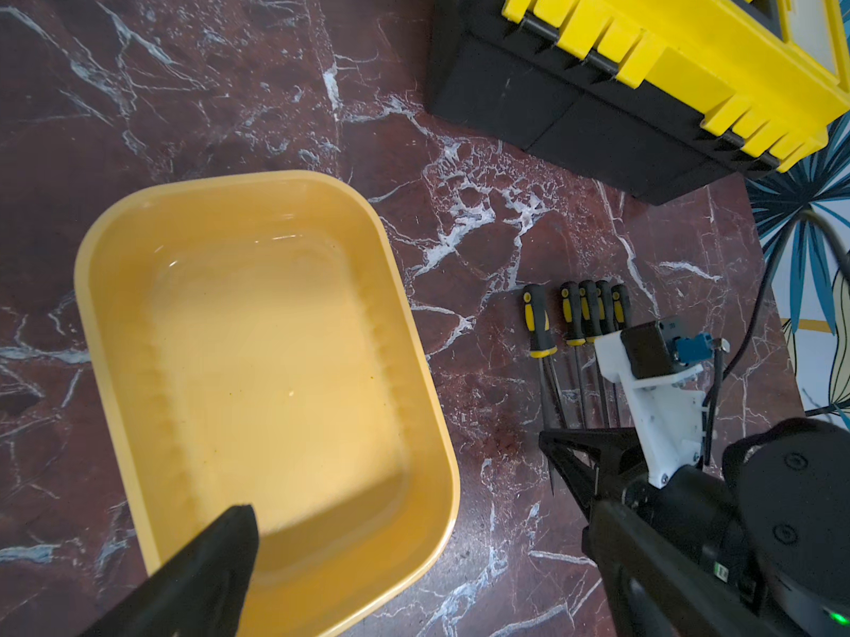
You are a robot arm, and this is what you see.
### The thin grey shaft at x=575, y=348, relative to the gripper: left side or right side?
Right

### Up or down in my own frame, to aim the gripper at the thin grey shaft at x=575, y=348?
Down

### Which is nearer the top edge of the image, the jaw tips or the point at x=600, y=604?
The jaw tips

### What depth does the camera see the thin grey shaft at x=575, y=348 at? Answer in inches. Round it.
About 15 inches

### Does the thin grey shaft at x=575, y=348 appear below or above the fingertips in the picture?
Above

